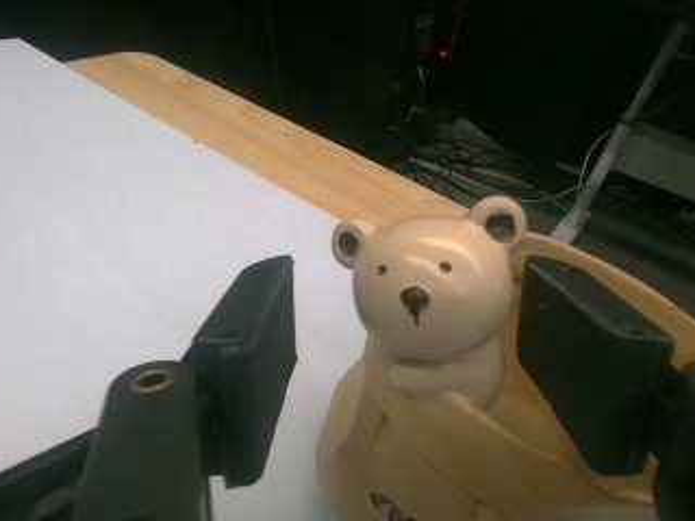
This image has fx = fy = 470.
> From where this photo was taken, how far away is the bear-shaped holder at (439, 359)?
About 0.070 m
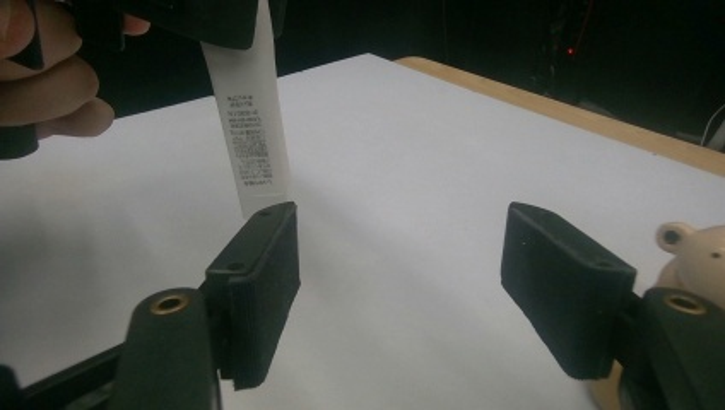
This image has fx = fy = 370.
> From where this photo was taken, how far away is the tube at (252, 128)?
About 0.136 m
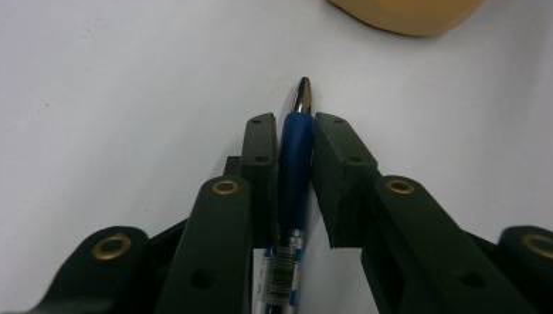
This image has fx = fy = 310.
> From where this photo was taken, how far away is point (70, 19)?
About 0.131 m
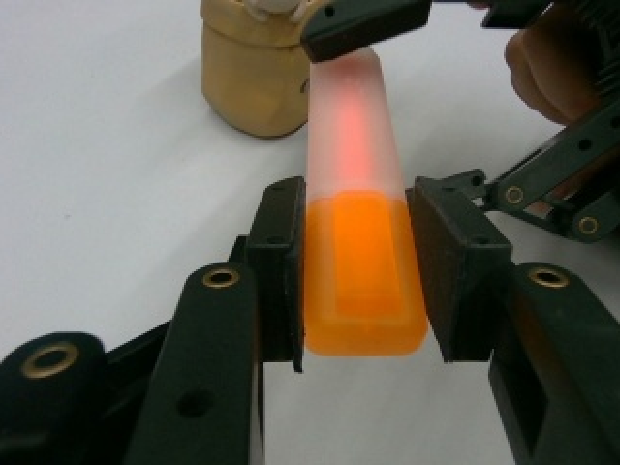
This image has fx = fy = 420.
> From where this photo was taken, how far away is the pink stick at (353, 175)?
About 0.102 m
